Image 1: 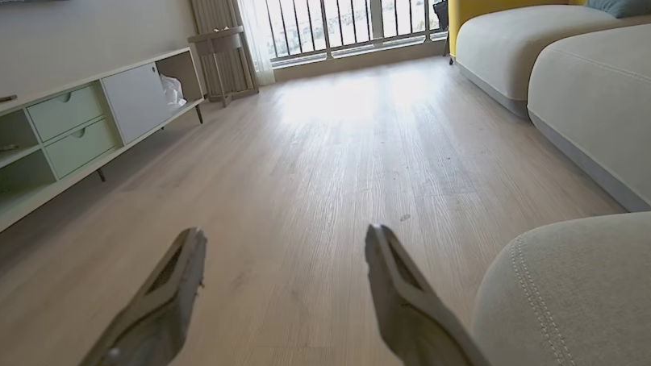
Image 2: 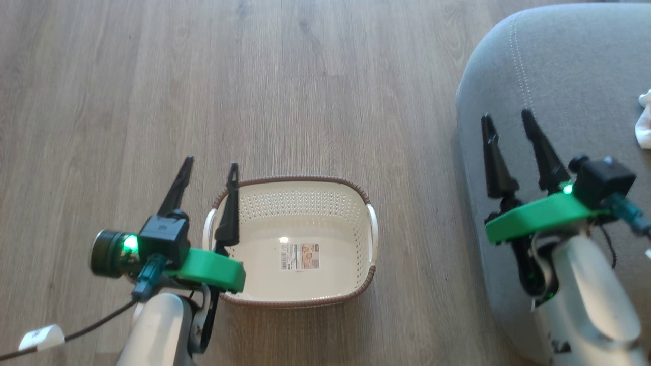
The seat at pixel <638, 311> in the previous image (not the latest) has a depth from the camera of 31 centimeters.
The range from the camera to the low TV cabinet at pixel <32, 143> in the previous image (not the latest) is 128 centimeters.
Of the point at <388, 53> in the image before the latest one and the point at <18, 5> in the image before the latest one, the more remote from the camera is the point at <388, 53> in the image before the latest one.
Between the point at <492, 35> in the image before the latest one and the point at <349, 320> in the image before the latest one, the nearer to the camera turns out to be the point at <349, 320> in the image before the latest one.
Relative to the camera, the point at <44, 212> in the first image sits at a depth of 160 centimeters.
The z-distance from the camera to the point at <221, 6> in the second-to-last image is 303 centimeters.
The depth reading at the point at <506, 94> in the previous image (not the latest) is 160 centimeters.
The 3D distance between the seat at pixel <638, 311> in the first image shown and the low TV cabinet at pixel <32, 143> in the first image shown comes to 160 centimeters.
